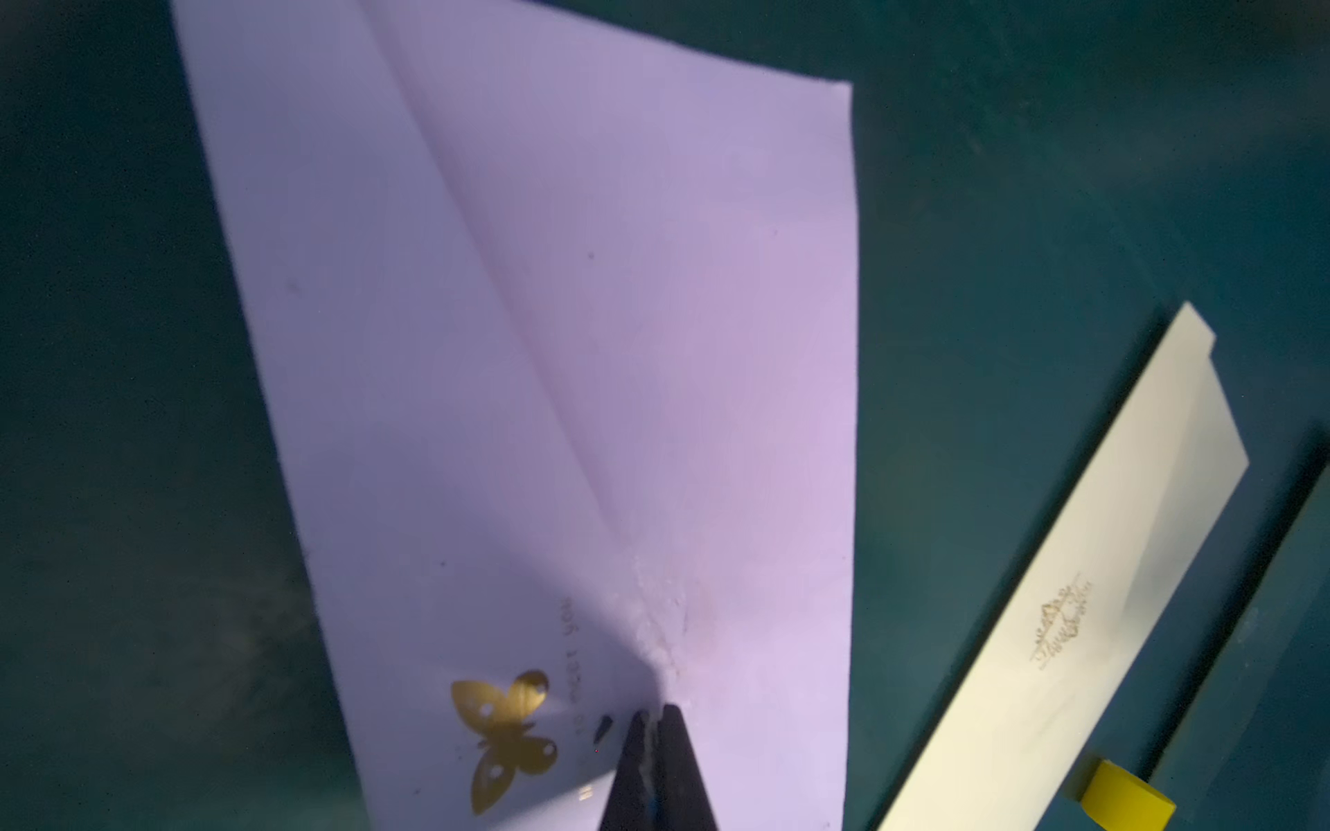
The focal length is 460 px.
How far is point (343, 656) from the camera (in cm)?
8.5
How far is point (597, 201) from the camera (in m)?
0.083
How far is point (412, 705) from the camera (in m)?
0.092
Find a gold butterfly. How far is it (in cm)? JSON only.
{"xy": [492, 711], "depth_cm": 9.8}
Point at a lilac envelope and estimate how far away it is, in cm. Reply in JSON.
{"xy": [542, 220], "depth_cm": 8.0}
